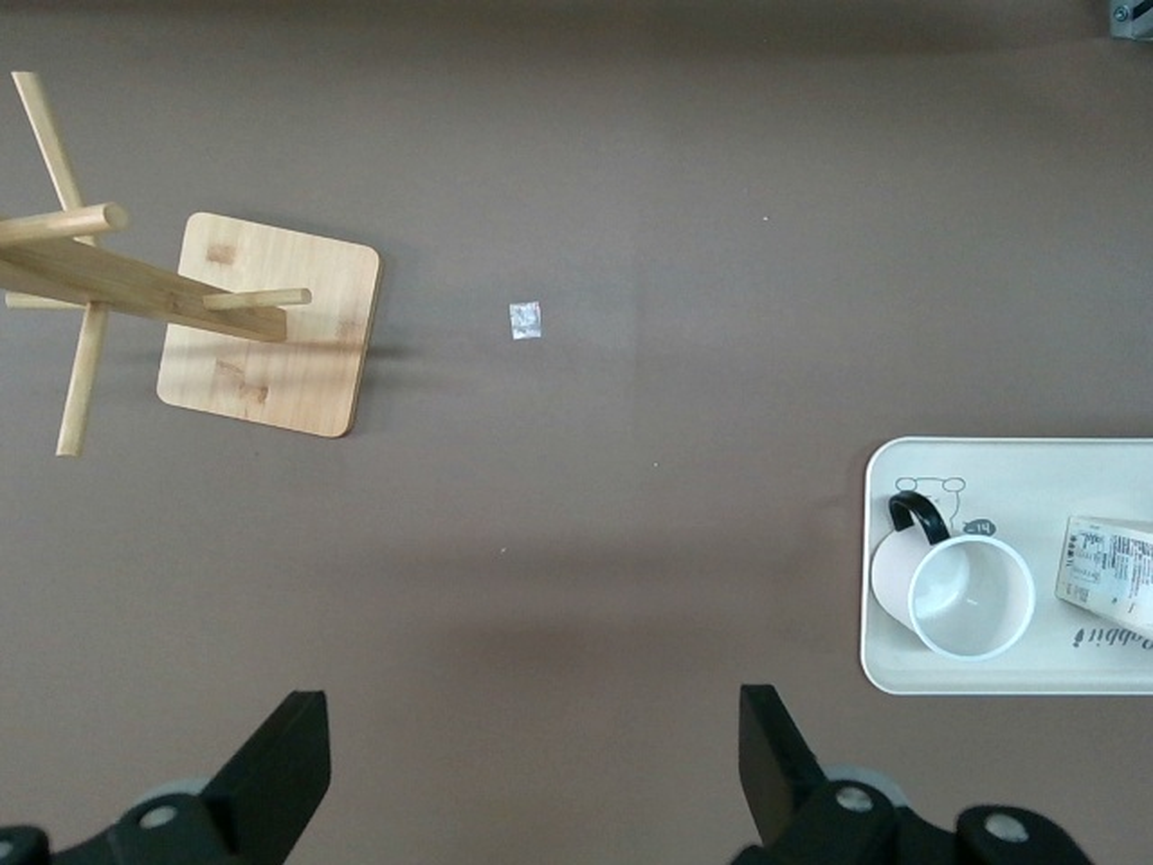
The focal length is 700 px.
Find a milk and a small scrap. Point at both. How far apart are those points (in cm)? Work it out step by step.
Milk: pixel (1110, 566), depth ≈ 55.7 cm
Small scrap: pixel (526, 319), depth ≈ 58.1 cm
Gap across the image ≈ 51.3 cm
Depth gap = 58.1 − 55.7 = 2.4 cm
Straight-line distance = √(gap across the image² + depth gap²) = √(51.3² + 2.4²) = 51.4 cm
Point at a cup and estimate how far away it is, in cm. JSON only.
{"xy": [966, 600], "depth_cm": 58.3}
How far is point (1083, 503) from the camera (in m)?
0.592
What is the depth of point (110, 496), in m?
0.583
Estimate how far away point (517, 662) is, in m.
0.594
